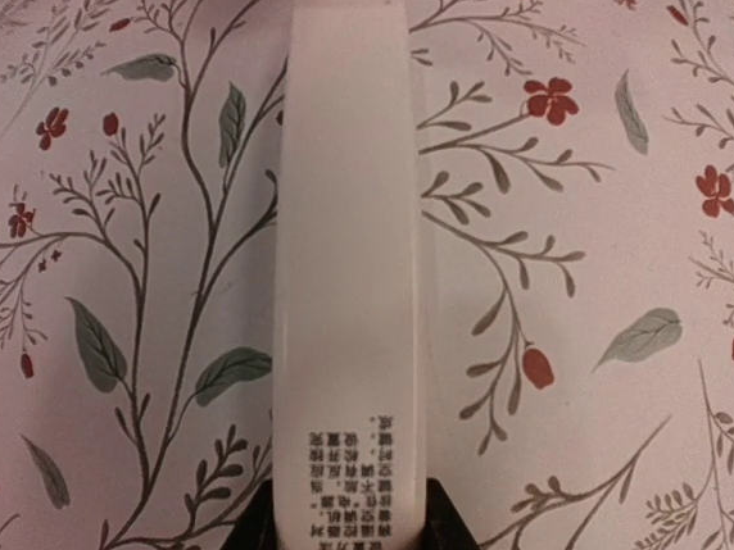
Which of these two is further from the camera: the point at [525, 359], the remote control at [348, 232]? point at [525, 359]
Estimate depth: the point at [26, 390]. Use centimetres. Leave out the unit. 10.5
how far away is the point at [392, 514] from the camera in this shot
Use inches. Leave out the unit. 2.8
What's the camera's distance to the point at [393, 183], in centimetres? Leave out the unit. 8.4
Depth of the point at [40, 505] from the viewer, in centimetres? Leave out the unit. 9.7
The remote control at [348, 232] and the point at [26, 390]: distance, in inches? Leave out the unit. 4.5
